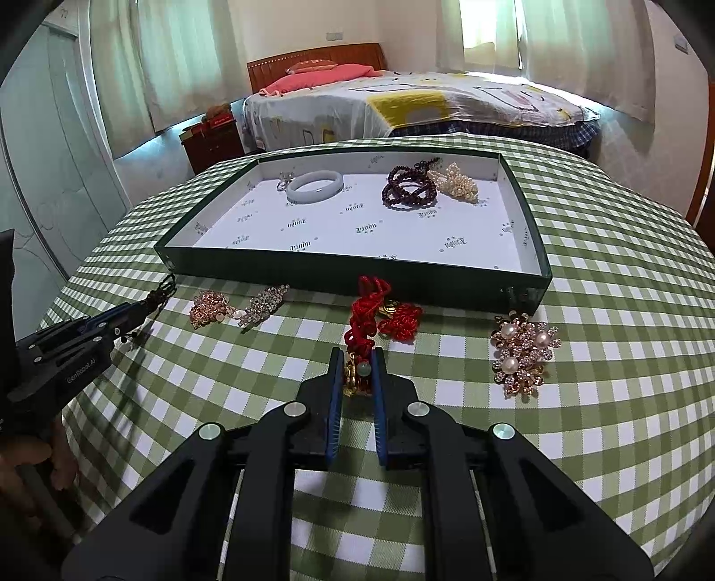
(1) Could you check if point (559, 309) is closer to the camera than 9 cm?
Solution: Nope.
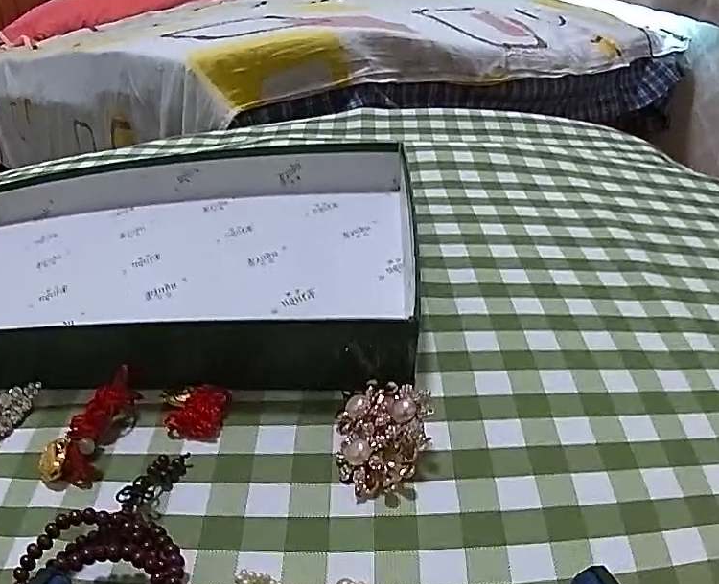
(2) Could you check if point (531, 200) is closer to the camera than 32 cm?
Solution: Nope.
